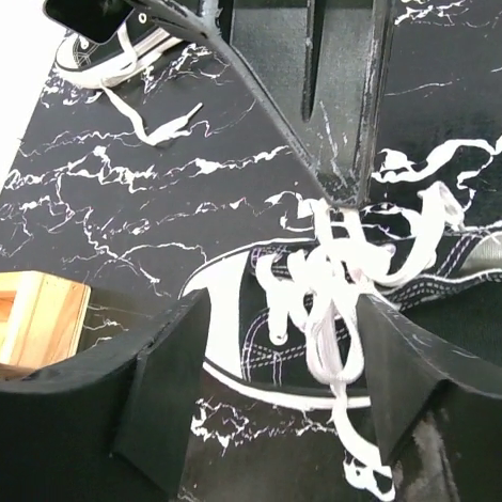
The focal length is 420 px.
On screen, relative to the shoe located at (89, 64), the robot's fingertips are lower.
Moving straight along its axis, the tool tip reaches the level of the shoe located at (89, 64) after 35 centimeters.
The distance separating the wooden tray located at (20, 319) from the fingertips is 26 centimeters.
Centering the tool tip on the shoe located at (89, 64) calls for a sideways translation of 21 centimeters to the left.
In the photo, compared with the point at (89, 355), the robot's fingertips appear higher.
